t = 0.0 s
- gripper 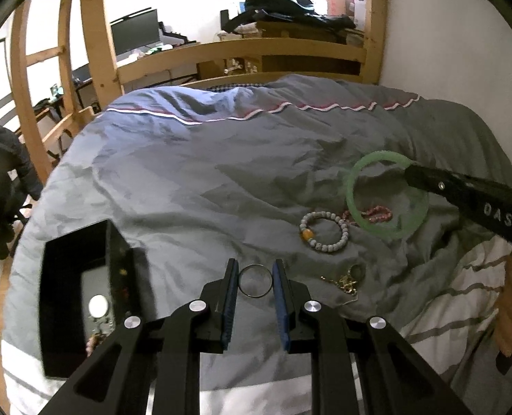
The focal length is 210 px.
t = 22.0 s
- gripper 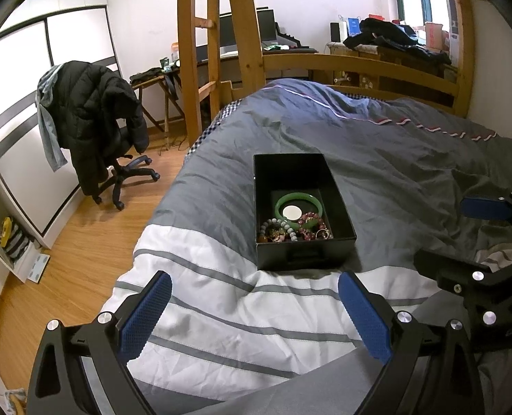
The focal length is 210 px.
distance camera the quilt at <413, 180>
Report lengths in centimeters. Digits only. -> 35.7
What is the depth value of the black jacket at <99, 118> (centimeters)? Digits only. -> 86.1
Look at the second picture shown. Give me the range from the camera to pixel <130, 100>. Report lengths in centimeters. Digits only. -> 85.0
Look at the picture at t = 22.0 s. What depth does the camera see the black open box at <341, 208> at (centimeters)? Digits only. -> 26.9
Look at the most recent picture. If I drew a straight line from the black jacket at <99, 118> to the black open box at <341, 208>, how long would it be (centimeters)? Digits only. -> 123.7
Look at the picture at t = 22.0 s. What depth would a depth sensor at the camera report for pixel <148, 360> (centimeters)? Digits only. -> 15.0
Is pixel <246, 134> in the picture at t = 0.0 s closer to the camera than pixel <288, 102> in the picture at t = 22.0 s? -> yep
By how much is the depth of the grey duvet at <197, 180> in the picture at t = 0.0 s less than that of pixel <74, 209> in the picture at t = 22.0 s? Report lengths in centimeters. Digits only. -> 107.8
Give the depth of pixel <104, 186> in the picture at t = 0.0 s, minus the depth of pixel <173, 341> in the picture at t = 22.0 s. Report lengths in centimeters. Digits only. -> 9.8
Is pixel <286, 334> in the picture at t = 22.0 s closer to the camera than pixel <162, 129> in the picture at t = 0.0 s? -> yep
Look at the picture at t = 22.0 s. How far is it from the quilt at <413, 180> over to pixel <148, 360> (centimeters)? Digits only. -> 53.0
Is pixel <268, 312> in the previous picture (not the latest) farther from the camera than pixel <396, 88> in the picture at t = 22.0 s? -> nope
